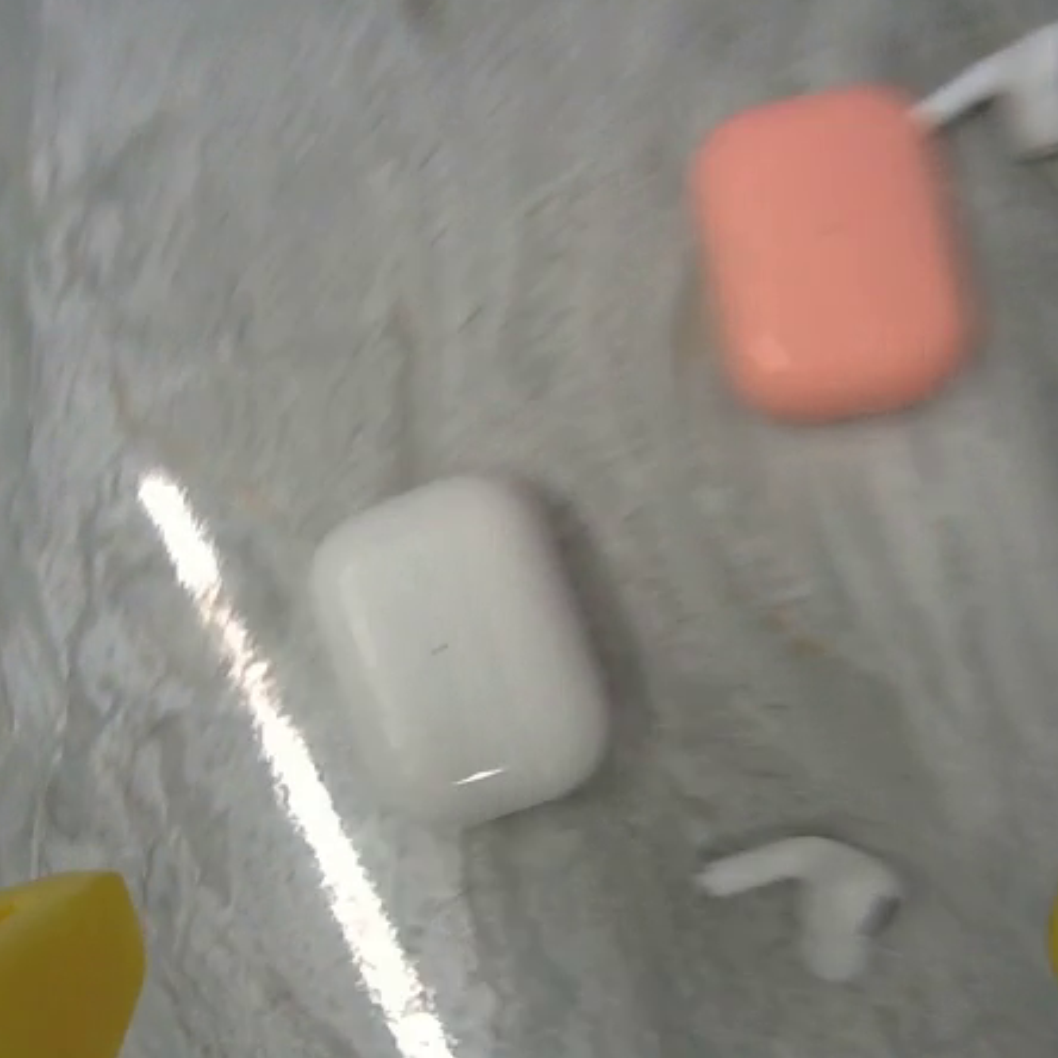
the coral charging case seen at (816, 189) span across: 4.3 cm
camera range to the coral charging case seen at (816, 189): 16.2 cm
